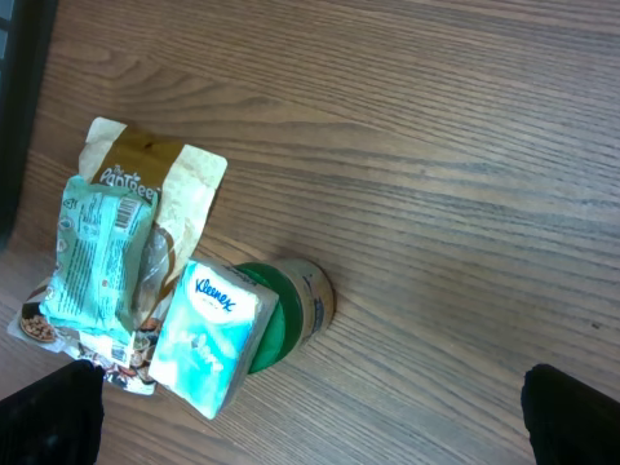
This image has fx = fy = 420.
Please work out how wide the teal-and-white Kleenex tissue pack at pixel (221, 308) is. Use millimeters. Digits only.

54

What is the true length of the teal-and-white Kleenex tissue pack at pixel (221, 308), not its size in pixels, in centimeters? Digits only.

7.6

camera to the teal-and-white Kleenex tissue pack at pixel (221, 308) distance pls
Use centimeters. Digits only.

22.1

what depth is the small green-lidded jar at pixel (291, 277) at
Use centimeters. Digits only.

27.1

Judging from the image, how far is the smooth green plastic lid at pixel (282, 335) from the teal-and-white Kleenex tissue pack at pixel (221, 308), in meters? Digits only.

0.041

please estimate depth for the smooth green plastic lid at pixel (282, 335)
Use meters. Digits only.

0.241

